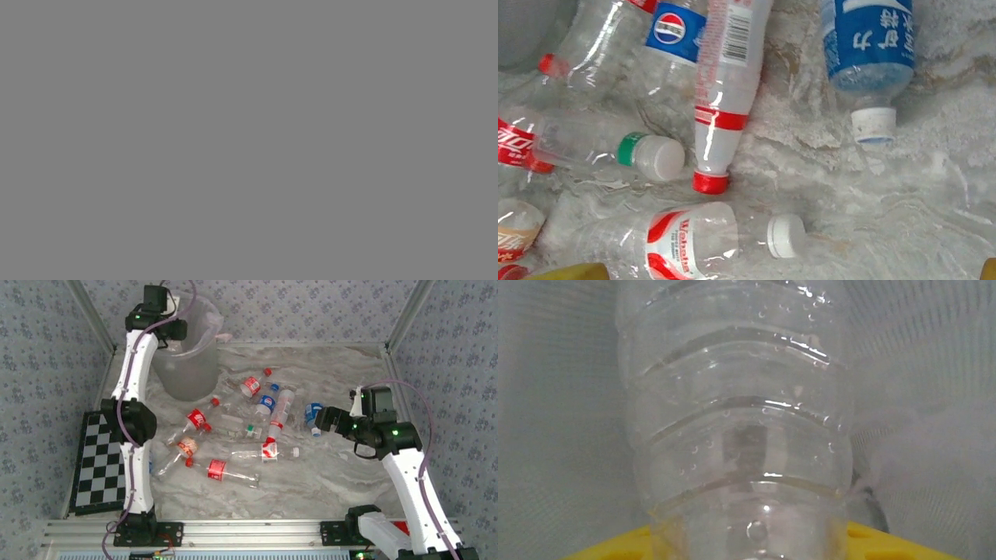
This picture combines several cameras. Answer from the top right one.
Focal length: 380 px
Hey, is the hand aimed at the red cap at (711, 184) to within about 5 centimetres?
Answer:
no
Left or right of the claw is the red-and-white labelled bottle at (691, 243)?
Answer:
left
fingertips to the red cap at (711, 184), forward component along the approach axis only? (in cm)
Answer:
about 20.5 centimetres
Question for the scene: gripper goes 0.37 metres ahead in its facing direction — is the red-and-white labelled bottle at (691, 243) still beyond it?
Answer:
no
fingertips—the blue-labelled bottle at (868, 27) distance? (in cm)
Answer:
about 19.2 centimetres
